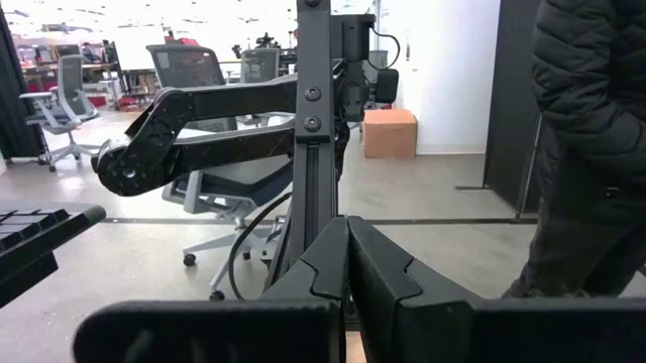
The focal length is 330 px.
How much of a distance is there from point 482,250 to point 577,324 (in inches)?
72.62

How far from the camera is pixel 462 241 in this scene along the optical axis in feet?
5.747

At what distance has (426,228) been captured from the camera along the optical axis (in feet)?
6.214

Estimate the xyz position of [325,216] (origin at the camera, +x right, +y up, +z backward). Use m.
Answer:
(0.003, -0.019, -0.187)

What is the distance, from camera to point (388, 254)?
7.6 centimetres

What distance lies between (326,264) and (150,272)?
1.711 meters

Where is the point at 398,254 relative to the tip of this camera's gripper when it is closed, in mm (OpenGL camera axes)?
(7, 2, 34)

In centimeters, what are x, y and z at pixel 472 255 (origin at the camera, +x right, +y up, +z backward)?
(75.7, -36.5, -162.3)

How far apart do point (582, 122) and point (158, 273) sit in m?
1.630

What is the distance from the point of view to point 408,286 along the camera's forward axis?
6.2 cm

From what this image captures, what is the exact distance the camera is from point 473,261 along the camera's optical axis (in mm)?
1580

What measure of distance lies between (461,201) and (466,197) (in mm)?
86

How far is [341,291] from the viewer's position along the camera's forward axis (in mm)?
60

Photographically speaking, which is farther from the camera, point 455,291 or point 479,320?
point 455,291

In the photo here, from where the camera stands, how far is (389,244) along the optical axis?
8.1 cm

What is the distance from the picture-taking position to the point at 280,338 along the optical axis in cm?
3.4

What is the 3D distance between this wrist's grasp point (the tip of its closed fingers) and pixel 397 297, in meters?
0.049

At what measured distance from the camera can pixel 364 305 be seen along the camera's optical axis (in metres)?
0.083

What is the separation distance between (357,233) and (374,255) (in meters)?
0.014

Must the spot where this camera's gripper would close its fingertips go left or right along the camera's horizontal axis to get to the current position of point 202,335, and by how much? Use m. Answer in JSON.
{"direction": "left", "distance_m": 0.023}

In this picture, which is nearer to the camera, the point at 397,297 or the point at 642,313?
the point at 642,313

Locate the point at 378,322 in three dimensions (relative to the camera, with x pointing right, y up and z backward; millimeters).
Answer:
(13, -31, -72)
